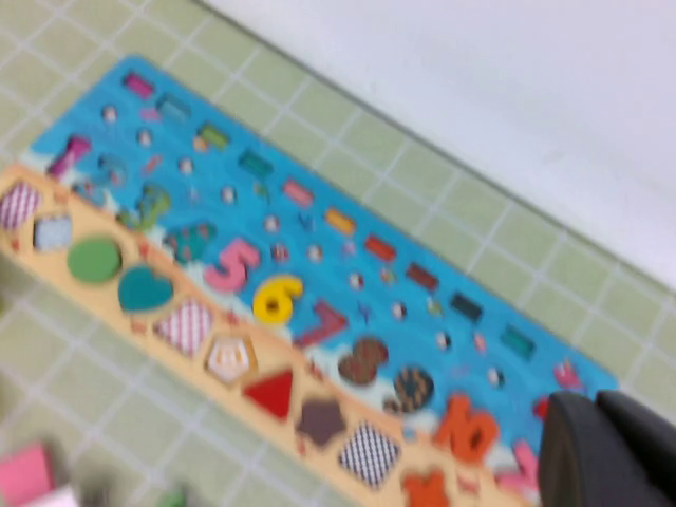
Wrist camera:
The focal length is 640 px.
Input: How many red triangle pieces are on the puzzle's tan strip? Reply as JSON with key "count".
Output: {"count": 1}
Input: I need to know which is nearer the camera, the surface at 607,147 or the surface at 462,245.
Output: surface at 607,147
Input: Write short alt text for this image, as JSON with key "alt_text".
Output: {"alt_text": "Colorful number and shape puzzle board lying on a pale green tiled surface beside a white wall-like area"}
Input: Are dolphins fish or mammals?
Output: Dolphins are mammals.
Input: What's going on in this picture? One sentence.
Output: A blue and tan puzzle board with colorful numbers and shapes lies on a pale green grid-lined surface, with a dark gripper part showing at the lower right.
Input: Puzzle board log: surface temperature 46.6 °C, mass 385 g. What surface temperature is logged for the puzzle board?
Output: 46.6 °C
